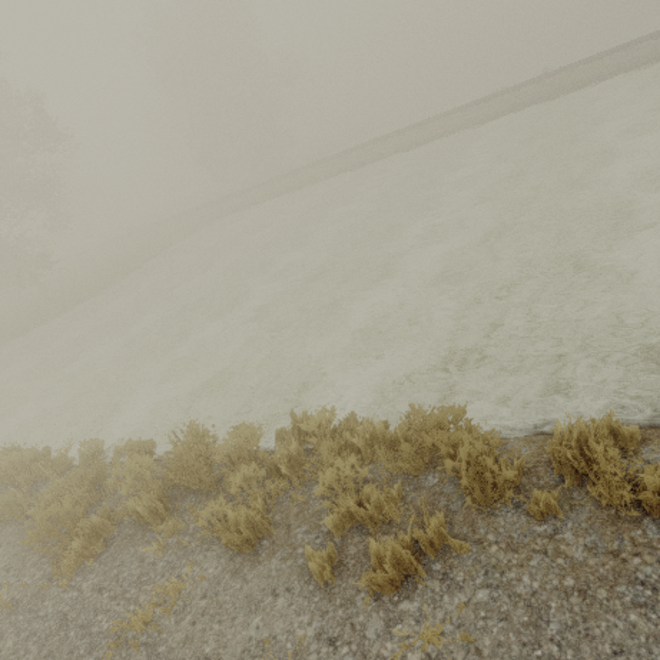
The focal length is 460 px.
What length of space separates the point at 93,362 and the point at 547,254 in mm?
13865

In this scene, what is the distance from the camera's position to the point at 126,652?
4.10m

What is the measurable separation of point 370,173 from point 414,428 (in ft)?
88.3

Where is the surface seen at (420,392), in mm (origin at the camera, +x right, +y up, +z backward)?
(1378, -965, -6788)

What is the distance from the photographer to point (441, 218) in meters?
14.7

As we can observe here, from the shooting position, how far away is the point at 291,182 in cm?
3344

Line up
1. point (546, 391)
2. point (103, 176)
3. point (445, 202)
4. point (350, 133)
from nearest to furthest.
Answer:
point (546, 391)
point (445, 202)
point (350, 133)
point (103, 176)

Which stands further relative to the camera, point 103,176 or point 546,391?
point 103,176

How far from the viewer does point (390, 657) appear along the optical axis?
3.11 meters

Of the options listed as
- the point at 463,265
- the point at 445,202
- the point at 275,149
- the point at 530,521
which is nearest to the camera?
the point at 530,521

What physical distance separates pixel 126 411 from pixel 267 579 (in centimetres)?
786

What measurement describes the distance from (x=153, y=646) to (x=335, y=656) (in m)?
1.84

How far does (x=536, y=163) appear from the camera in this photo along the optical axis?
54.1ft

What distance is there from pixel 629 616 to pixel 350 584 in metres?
2.09

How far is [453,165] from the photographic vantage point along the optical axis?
2246 cm

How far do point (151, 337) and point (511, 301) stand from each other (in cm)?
1176

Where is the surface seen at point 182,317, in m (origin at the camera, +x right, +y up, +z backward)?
(-5.03, 0.38, -16.23)

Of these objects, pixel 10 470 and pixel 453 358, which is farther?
pixel 10 470

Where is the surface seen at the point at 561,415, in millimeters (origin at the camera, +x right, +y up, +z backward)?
(2706, -1004, -5105)

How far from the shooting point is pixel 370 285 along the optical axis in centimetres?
1180

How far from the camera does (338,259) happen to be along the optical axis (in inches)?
594

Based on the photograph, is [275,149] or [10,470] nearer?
[10,470]
